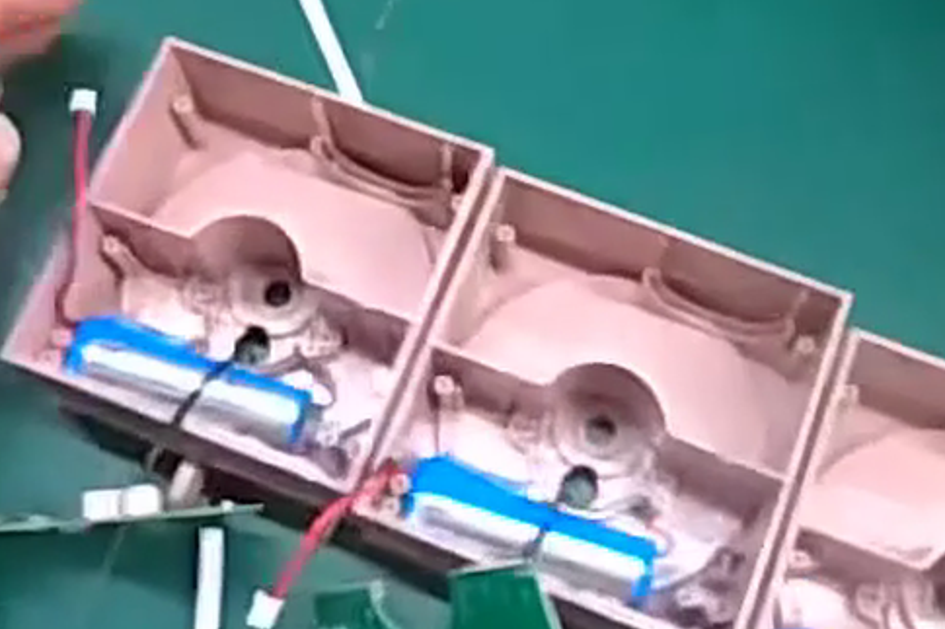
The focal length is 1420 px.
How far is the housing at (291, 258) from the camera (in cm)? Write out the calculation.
Edges: (286, 75), (139, 432)
True size ≈ 11.0 cm
Apparent size = √((286 - 139)² + (432 - 75)²) = 386 px
Distance from the camera = focal length × true size / apparent size = 1420 × 11.0 / 386 = 40.5 cm
